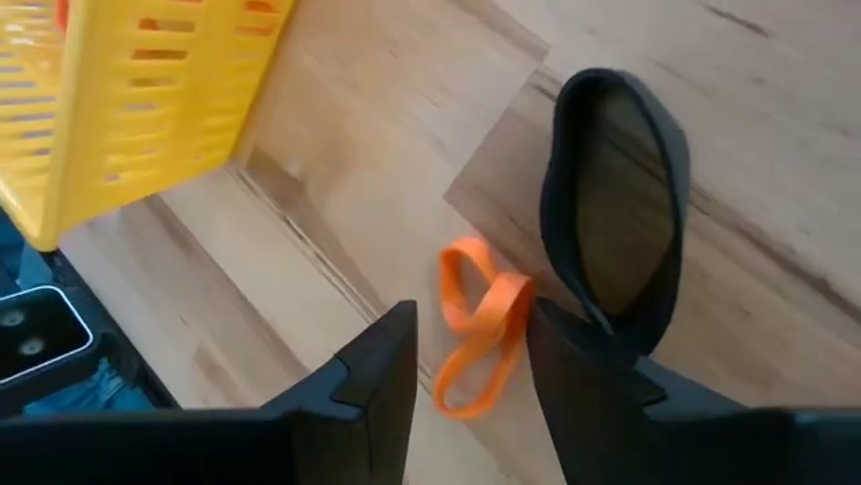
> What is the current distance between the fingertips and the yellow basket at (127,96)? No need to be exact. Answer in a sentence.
Right now, the yellow basket is 0.09 metres from the gripper tips.
